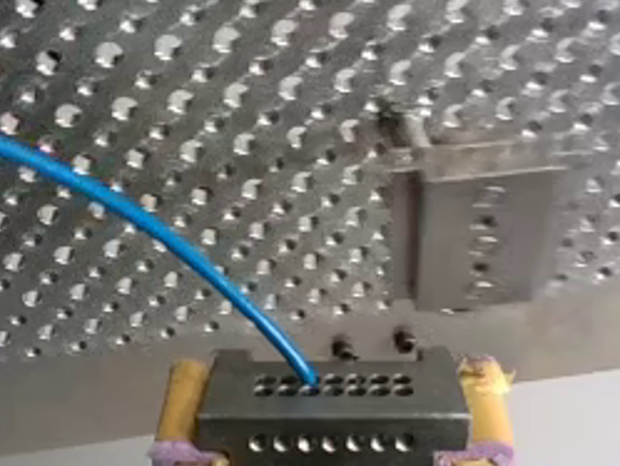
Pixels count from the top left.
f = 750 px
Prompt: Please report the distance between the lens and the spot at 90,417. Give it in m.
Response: Roughly 0.367 m

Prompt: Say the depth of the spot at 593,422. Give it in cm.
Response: Roughly 47.6 cm

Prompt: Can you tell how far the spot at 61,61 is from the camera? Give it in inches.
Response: Roughly 10.3 in

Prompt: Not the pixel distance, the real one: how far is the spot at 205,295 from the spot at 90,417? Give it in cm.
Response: Roughly 9.7 cm

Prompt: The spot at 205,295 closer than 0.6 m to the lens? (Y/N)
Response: Y

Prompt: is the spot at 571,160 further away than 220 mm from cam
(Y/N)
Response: Y

